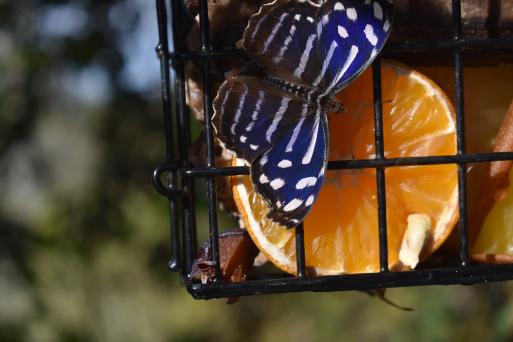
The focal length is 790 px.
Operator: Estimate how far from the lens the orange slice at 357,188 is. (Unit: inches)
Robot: 9.7 inches
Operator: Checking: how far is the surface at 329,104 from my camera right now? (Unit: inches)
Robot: 8.8 inches
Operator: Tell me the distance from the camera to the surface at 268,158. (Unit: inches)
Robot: 8.9 inches
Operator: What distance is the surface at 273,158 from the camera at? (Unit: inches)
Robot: 9.0 inches
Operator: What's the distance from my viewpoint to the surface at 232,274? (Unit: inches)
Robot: 9.6 inches
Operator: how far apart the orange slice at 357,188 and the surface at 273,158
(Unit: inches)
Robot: 1.3 inches
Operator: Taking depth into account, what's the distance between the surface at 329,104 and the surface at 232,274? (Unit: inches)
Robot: 2.4 inches
